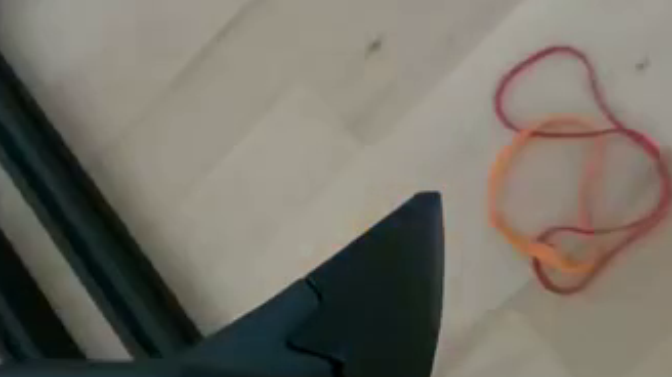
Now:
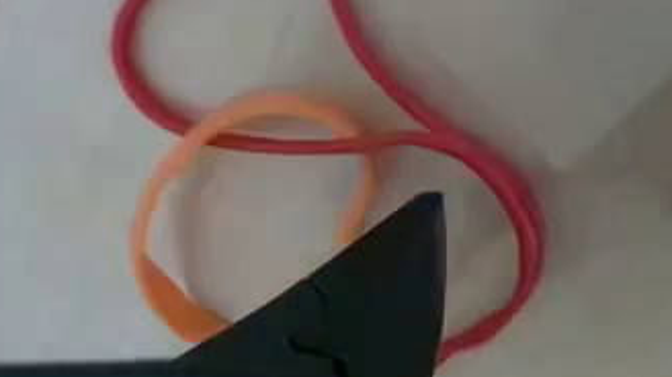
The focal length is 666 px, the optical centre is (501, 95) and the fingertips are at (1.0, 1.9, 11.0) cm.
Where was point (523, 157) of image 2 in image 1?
[663, 147]
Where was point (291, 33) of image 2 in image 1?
[571, 91]
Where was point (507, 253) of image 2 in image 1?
[656, 188]
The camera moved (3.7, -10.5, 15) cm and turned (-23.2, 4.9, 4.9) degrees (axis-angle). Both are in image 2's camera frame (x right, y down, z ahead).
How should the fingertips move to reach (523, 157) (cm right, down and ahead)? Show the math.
Match in image 1: (663, 147)
Lens distortion: small
Corrected for the turn = (663, 147) rotated by (23.2, -4.9, -4.9) degrees = (602, -142)
Shift in y = -142 - 157 = -299 px
Pixels from centre = -142 - 95 = -237 px
Depth = (focal length * move down - pixels from centre * move ahead) / shift = (666 * (-10.5) - (-237) * 15) / (-299) = (-6993 - (-3555)) / (-299) = -3438 / (-299) = 11.5 cm
Right of the camera = (x - centre x) * depth / focal length = (523 - 501) * 11.5 / 666 = 0.4 cm
Down from the camera = (y - centre y) * depth / focal length = (157 - 95) * 11.5 / 666 = 1.1 cm
Offset = (right, down, depth) - fingertips = (0.4, 1.1, 11.5) - (1.0, 1.9, 11.0) = (-0.6, -0.8, 0.5) cm
If I closed now, would that point be between the fingertips? maybe
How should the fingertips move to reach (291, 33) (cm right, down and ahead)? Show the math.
Match in image 1: (571, 91)
Lens distortion: small
Corrected for the turn = (571, 91) rotated by (23.2, -4.9, -4.9) degrees = (504, -198)
Shift in y = -198 - 33 = -231 px
Pixels from centre = -198 - 95 = -293 px
Depth = (focal length * move down - pixels from centre * move ahead) / shift = (666 * (-10.5) - (-293) * 15) / (-231) = (-6993 - (-4395)) / (-231) = -2598 / (-231) = 11.2 cm
Right of the camera = (x - centre x) * depth / focal length = (291 - 501) * 11.2 / 666 = -3.5 cm
Down from the camera = (y - centre y) * depth / focal length = (33 - 95) * 11.2 / 666 = -1.0 cm
Offset = (right, down, depth) - fingertips = (-3.5, -1.0, 11.2) - (1.0, 1.9, 11.0) = (-4.5, -2.9, 0.2) cm
If I closed now, would that point be between the fingertips? no
